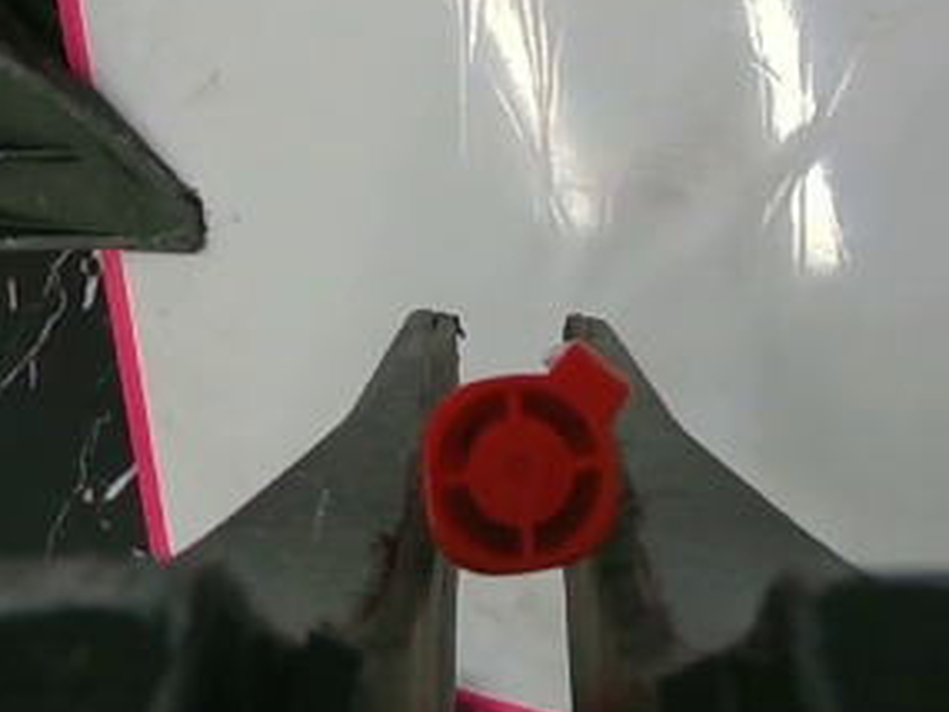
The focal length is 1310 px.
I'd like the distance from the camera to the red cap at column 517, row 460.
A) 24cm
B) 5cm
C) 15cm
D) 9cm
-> D
